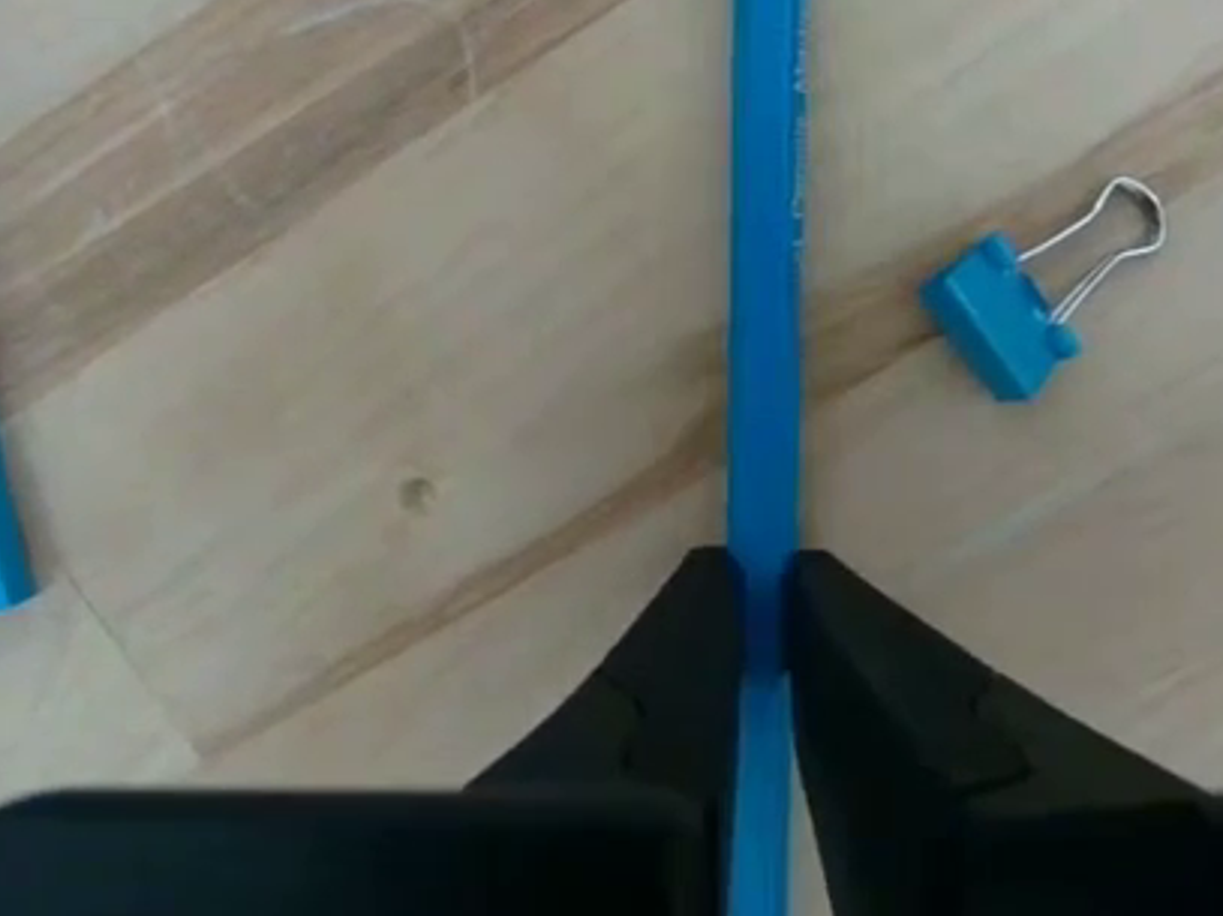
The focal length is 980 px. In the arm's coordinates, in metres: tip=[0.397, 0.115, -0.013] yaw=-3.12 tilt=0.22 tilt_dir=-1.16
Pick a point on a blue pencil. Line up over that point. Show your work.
Blue pencil: at (758, 397)
Spot straight below the gripper: (755, 587)
Gap right in the image ≈ -0.001 m
Gap up in the image ≈ 0.022 m
Image right, in the arm's axes = (cos(yaw), sin(yaw)) = (cos(-3.12), sin(-3.12)) = (-1.000, -0.022)
Image up, in the arm's axes = (-sin(yaw), cos(yaw)) = (0.022, -1.000)
Move = gap right * image right + gap up * image up = -0.001 * (-1.000, -0.022) + 0.022 * (0.022, -1.000) = (0.001, -0.022) m
New position = tip + move = (0.397, 0.115) + (0.001, -0.022) = (0.398, 0.093) m
Length of the move = sqrt(0.001^2 + (-0.022)^2) = 0.022 m
Lined up already (within 0.02 m)? 0.022 >= 0.02, so no
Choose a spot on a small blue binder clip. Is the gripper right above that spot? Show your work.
Small blue binder clip: at (1011, 337)
Spot straight below the gripper: (755, 587)
Gap right in the image ≈ 0.025 m
Gap up in the image ≈ 0.028 m
Image right, in the arm's axes = (cos(yaw), sin(yaw)) = (cos(-3.12), sin(-3.12)) = (-1.000, -0.022)
Image up, in the arm's axes = (-sin(yaw), cos(yaw)) = (0.022, -1.000)
Move = gap right * image right + gap up * image up = 0.025 * (-1.000, -0.022) + 0.028 * (0.022, -1.000) = (-0.024, -0.029) m
New position = tip + move = (0.397, 0.115) + (-0.024, -0.029) = (0.373, 0.086) m
Length of the move = sqrt((-0.024)^2 + (-0.029)^2) = 0.038 m
Lined up (within 0.02 m)? 0.038 >= 0.02, so no
